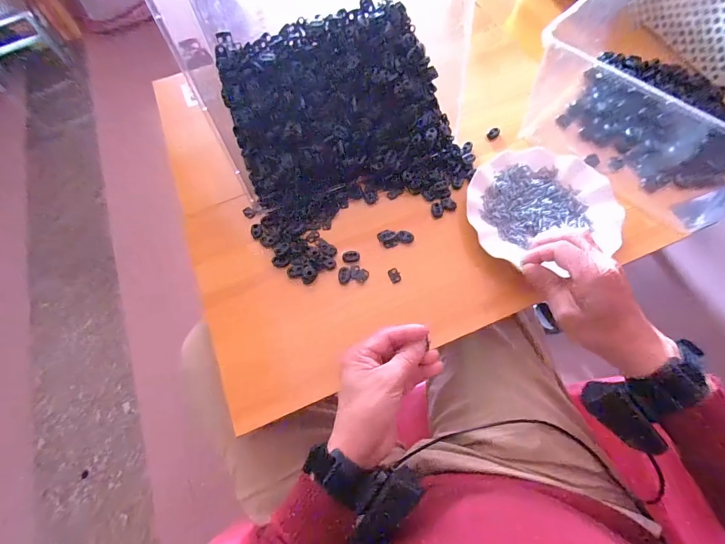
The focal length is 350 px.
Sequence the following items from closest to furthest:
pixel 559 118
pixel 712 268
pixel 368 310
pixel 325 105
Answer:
pixel 368 310 < pixel 325 105 < pixel 559 118 < pixel 712 268

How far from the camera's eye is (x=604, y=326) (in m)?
0.306

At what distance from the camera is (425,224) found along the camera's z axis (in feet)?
1.513

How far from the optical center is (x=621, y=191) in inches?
18.85

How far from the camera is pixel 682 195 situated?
46.2cm

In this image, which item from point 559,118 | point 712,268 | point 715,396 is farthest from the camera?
point 712,268

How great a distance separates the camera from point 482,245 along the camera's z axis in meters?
0.420

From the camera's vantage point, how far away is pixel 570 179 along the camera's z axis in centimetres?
46.2

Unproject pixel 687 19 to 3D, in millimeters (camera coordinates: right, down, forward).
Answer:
(507, -394, 540)

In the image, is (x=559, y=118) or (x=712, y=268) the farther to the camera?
(x=712, y=268)

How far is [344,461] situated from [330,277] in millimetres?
212

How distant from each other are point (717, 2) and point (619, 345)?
57.4 cm

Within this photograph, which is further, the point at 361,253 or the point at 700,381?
the point at 361,253

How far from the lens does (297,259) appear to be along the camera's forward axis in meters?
0.442

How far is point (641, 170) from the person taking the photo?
1.572 ft

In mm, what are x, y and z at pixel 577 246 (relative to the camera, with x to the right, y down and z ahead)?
(200, -24, 322)

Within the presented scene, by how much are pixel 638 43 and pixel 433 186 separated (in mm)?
498

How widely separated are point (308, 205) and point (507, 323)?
30.6 centimetres

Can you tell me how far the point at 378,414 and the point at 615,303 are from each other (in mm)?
226

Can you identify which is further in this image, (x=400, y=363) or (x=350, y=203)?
(x=350, y=203)

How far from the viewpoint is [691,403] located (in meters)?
0.295

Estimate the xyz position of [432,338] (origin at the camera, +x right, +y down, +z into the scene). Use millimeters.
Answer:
(79, 74, 389)

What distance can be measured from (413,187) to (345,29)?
22.0 centimetres
